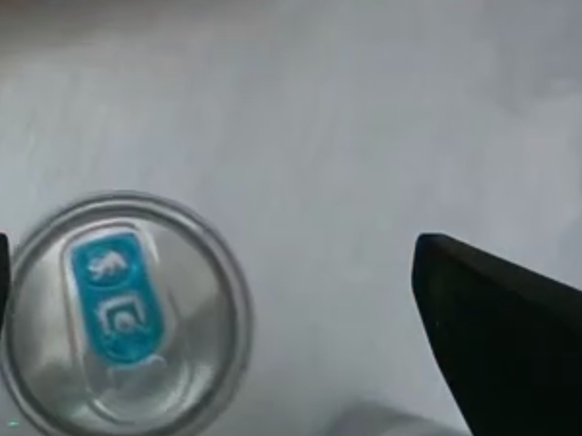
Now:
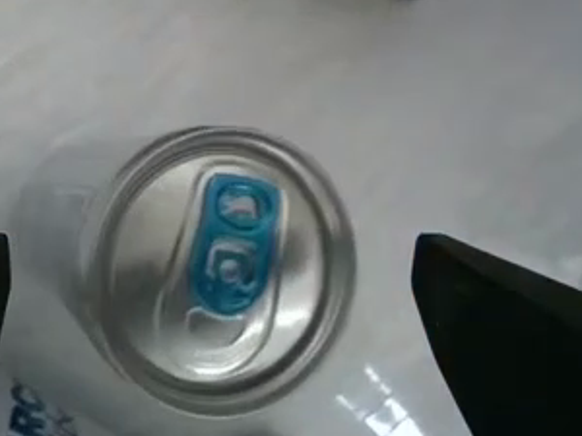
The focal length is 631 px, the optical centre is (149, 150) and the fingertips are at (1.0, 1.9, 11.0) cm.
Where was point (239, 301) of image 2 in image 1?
[145, 343]
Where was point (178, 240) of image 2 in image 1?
[69, 325]
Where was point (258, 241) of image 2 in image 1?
[137, 282]
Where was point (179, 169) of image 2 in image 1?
[42, 263]
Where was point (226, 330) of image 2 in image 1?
[149, 371]
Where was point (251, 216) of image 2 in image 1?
[121, 266]
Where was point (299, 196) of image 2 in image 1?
[157, 225]
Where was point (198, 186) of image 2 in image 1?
[65, 269]
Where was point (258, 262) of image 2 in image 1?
[146, 300]
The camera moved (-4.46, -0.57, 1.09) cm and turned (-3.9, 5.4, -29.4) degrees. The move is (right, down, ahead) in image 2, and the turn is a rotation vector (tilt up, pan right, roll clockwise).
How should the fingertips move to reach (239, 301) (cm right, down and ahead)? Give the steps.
In image 1: (145, 343)
Lens distortion: small
With the camera's turn undone = (145, 343) rotated by (3.9, -5.4, 29.4) degrees = (5, 259)
Disparity in x = 5 - 239 = -234 px
Pixels from centre = 5 - 149 = -144 px
Depth = (focal length * move right - pixels from centre * move ahead) / disparity = (631 * (-4.46) - (-144) * 1.09) / (-234) = (-2814.26 - (-156.96)) / (-234) = -2657.3 / (-234) = 11.4 cm
Right of the camera = (x - centre x) * depth / focal length = (239 - 149) * 11.4 / 631 = 1.6 cm
Down from the camera = (y - centre y) * depth / focal length = (301 - 150) * 11.4 / 631 = 2.7 cm
From the fingertips = (right, down, depth) - fingertips = (1.6, 2.7, 11.4) - (1.0, 1.9, 11.0) = (0.6, 0.8, 0.4) cm
Would closing now pinch that exact spot? yes
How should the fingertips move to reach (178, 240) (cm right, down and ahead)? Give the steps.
In image 1: (69, 325)
Lens distortion: small
With the camera's turn undone = (69, 325) rotated by (3.9, -5.4, 29.4) degrees = (-54, 208)
Disparity in x = -54 - 178 = -232 px
Pixels from centre = -54 - 149 = -203 px
Depth = (focal length * move right - pixels from centre * move ahead) / disparity = (631 * (-4.46) - (-203) * 1.09) / (-232) = (-2814.26 - (-221.27)) / (-232) = -2592.99 / (-232) = 11.2 cm
Right of the camera = (x - centre x) * depth / focal length = (178 - 149) * 11.2 / 631 = 0.5 cm
Down from the camera = (y - centre y) * depth / focal length = (240 - 150) * 11.2 / 631 = 1.6 cm
From the fingertips = (right, down, depth) - fingertips = (0.5, 1.6, 11.2) - (1.0, 1.9, 11.0) = (-0.5, -0.3, 0.2) cm
Would closing now pinch that exact spot? yes
